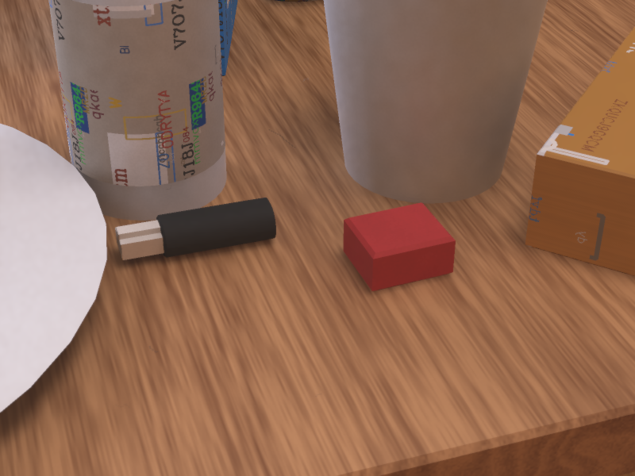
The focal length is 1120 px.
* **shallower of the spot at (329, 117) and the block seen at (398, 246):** The block seen at (398, 246).
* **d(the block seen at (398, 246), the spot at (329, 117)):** 0.127 meters.
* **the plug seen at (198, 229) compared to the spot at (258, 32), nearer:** The plug seen at (198, 229).
